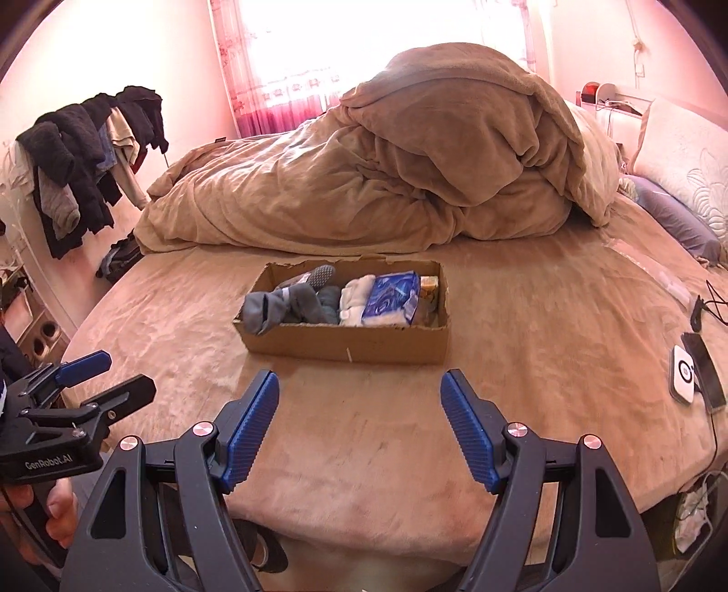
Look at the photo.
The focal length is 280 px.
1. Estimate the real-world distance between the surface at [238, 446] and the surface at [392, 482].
8.3 inches
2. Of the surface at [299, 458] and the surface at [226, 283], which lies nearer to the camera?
The surface at [299, 458]
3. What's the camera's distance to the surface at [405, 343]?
11.4 inches
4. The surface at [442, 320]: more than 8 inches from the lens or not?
Yep
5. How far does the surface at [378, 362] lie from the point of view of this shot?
12.8 inches
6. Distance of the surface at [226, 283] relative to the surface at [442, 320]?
16.1 inches
